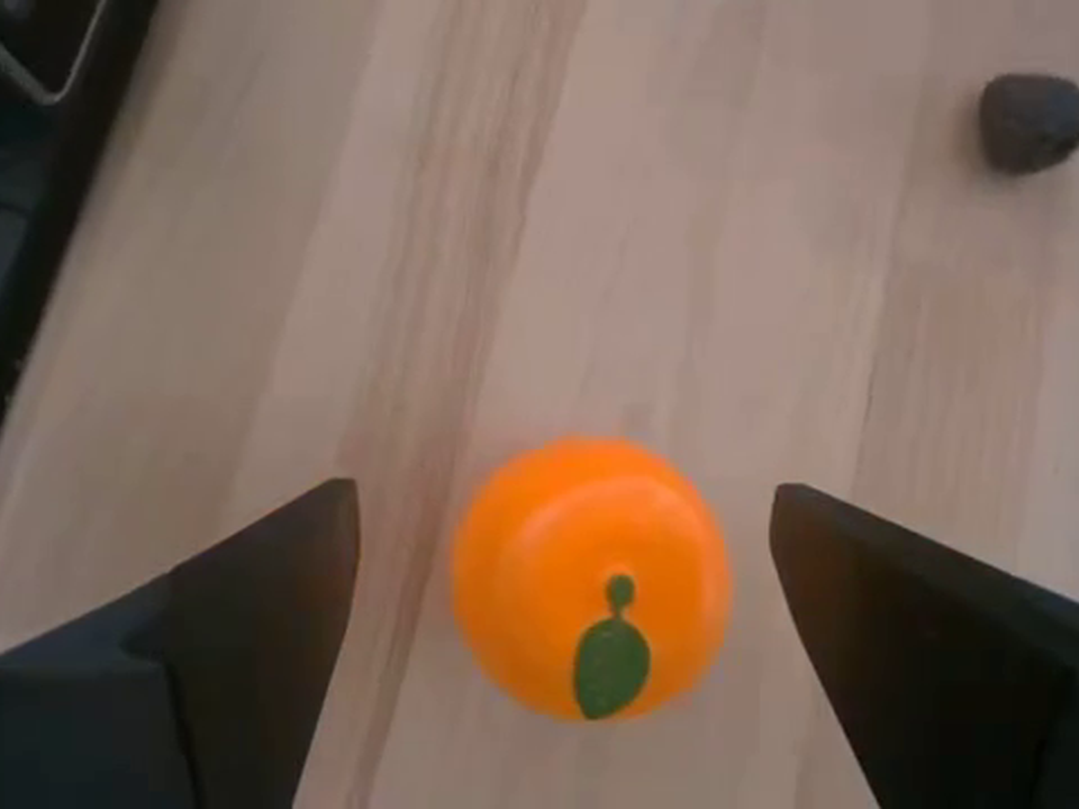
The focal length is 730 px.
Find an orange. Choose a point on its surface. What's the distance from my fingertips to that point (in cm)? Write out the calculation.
Where the fingertips would meet: at (577, 520), depth ≈ 10.9 cm
Orange: at (590, 576), depth ≈ 11.9 cm
Forward = object depth - fingertip depth = 11.9 - 10.9 = 1.0 cm
Right of the fingertips ≈ 0.3 cm
Down from the fingertips ≈ 1.1 cm
Straight-line distance = sqrt(forward^2 + right^2 + down^2) = sqrt(1.0^2 + 0.3^2 + 1.1^2) = 1.5 cm
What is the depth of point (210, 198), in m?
0.16
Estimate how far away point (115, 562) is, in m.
0.15
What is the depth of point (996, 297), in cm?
18.6
